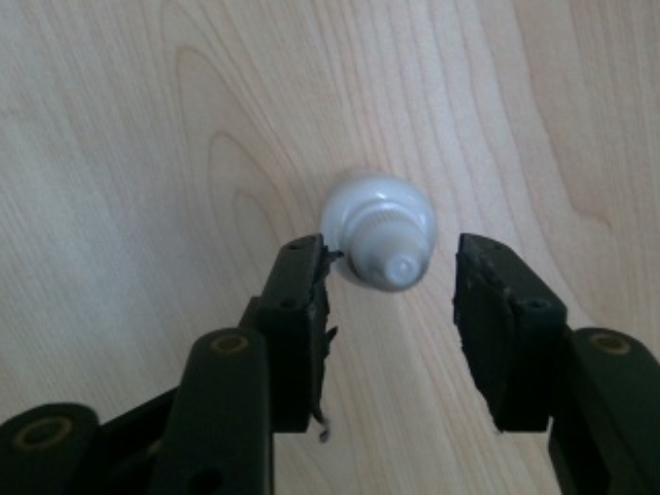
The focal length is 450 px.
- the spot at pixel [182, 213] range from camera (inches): 6
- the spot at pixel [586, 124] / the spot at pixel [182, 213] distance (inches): 6
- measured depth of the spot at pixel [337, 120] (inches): 6
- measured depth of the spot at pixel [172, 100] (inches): 6
